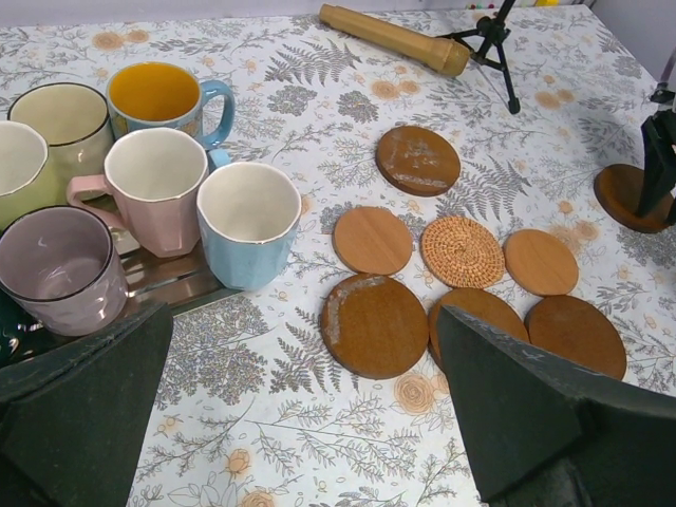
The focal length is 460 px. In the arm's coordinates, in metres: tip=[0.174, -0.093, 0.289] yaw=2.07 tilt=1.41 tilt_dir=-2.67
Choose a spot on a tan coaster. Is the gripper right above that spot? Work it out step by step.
Tan coaster: at (374, 324)
Going straight down, the gripper lands at: (258, 446)
Offset right in the picture ≈ 0.107 m
Offset up in the picture ≈ 0.113 m
Picture right, in the arm's axes = (cos(yaw), sin(yaw)) = (cos(2.07), sin(2.07)) = (-0.479, 0.878)
Picture up, in the arm's axes = (-sin(yaw), cos(yaw)) = (-0.878, -0.479)
Move = offset right · picture right + offset up · picture up = 0.107 · (-0.479, 0.878) + 0.113 · (-0.878, -0.479) = (-0.150, 0.040) m
New position = tip + move = (0.174, -0.093) + (-0.150, 0.040) = (0.024, -0.053) m
Length of the move = √((-0.150)² + 0.040²) = 0.155 m
Lined up (within 0.02 m)? 0.155 ≥ 0.02, so no
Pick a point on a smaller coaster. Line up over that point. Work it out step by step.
Smaller coaster: at (371, 237)
Going straight down, the gripper lands at: (258, 446)
Offset right in the picture ≈ 0.112 m
Offset up in the picture ≈ 0.219 m
Picture right, in the arm's axes = (cos(yaw), sin(yaw)) = (cos(2.07), sin(2.07)) = (-0.479, 0.878)
Picture up, in the arm's axes = (-sin(yaw), cos(yaw)) = (-0.878, -0.479)
Move = offset right · picture right + offset up · picture up = 0.112 · (-0.479, 0.878) + 0.219 · (-0.878, -0.479) = (-0.246, -0.007) m
New position = tip + move = (0.174, -0.093) + (-0.246, -0.007) = (-0.072, -0.100) m
Length of the move = √((-0.246)² + (-0.007)²) = 0.246 m
Lined up already (within 0.02 m)? 0.246 ≥ 0.02, so no
